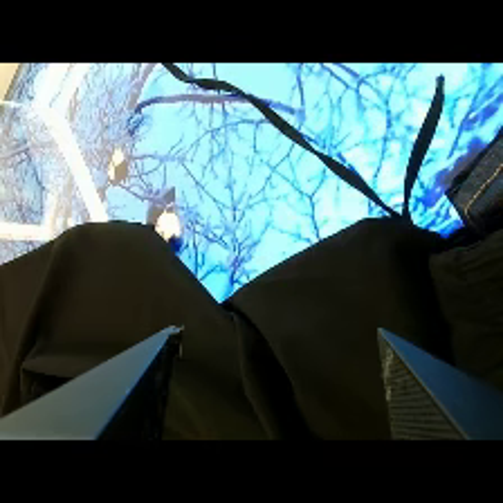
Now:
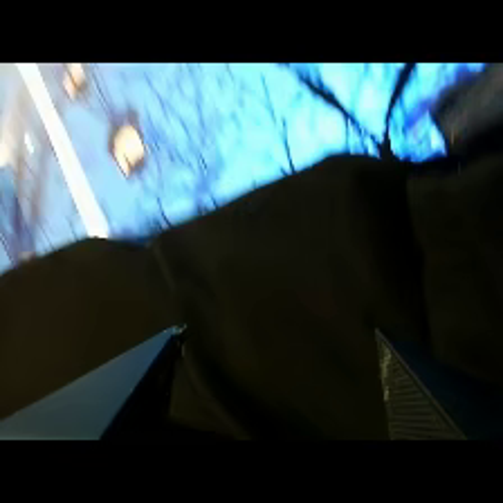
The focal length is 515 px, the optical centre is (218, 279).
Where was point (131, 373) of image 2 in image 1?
on the gripper
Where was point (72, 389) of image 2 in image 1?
on the gripper
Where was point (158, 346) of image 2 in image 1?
on the gripper
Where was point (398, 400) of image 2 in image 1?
on the gripper
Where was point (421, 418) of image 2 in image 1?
on the gripper
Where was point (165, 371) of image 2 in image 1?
on the gripper
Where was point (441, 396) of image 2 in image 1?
on the gripper
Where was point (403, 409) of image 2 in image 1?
on the gripper
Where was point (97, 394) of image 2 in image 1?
on the gripper
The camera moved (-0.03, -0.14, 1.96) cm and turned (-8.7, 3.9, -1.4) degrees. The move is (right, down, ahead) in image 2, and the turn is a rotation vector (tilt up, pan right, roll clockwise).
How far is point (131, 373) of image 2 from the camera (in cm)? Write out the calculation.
Same point in image 1: it moves with the camera, so can't triangulate
Estimated depth: about 13.1 cm
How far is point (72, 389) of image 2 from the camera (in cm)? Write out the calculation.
Same point in image 1: it moves with the camera, so can't triangulate
Estimated depth: about 12.1 cm
